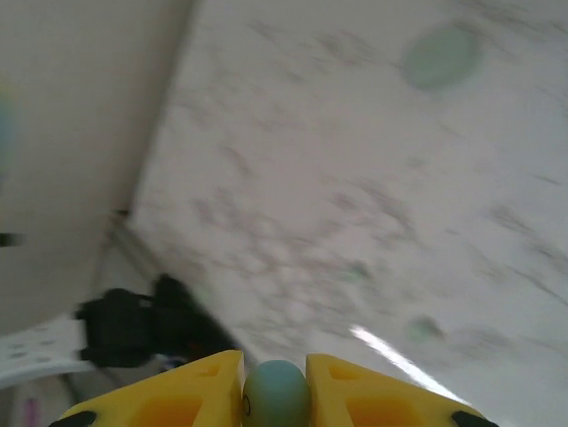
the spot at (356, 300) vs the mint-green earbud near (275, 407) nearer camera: the mint-green earbud near (275, 407)
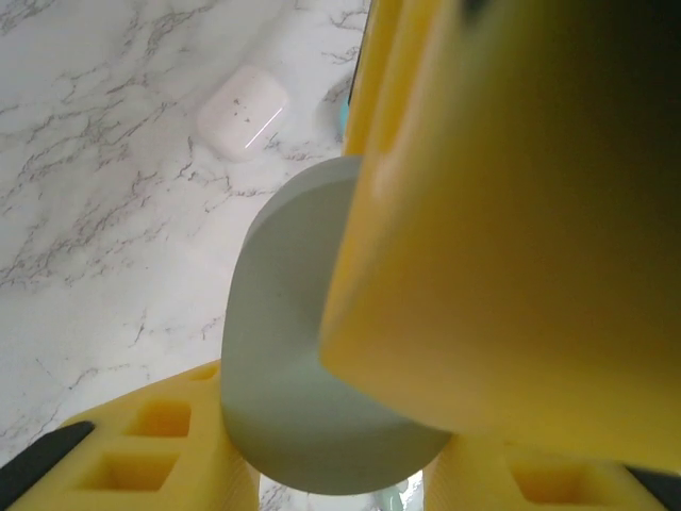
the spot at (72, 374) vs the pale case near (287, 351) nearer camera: the pale case near (287, 351)
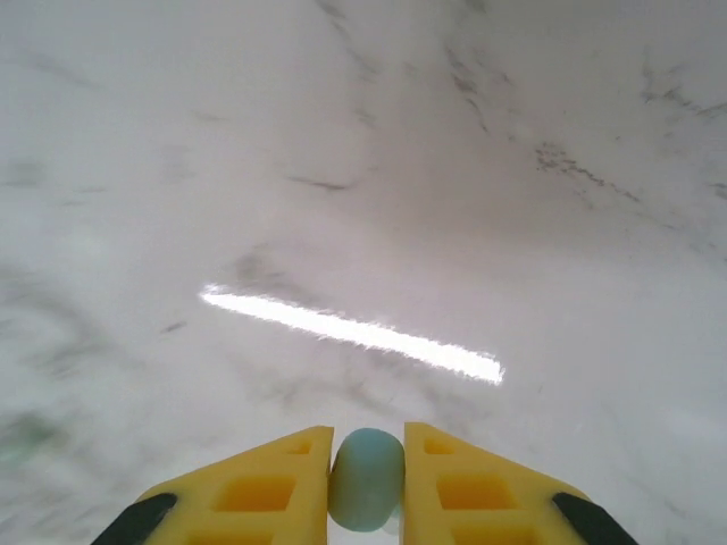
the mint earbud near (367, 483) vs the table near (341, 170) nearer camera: the mint earbud
